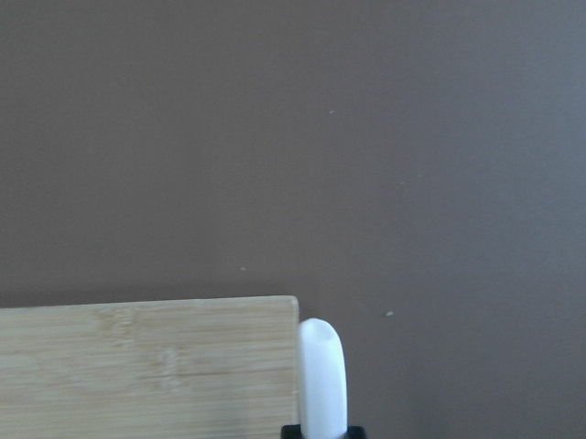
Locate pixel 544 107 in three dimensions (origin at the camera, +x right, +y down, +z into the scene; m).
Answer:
(0.140, -0.064, 0.237)

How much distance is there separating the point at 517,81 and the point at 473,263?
0.343 ft

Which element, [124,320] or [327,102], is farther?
[327,102]

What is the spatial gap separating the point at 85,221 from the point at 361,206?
0.471 ft

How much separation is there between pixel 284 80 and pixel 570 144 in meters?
0.164

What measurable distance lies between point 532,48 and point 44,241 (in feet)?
0.928

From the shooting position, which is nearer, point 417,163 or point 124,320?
point 124,320

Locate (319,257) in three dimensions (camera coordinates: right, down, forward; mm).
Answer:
(14, 19, 226)

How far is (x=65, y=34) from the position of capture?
0.220 metres

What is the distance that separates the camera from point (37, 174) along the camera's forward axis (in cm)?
21.7

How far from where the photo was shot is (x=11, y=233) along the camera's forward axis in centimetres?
21.5

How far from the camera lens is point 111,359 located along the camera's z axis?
20.1 centimetres

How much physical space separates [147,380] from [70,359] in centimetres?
3.7

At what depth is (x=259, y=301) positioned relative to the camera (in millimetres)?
209

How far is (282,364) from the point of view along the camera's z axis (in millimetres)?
207

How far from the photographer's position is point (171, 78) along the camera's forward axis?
22.3 centimetres

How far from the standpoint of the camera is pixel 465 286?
23.1 centimetres

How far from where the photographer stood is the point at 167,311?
20.4cm

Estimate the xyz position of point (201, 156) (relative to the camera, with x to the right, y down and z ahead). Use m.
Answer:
(-0.048, -0.034, 0.223)

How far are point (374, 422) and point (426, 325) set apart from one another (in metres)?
0.058
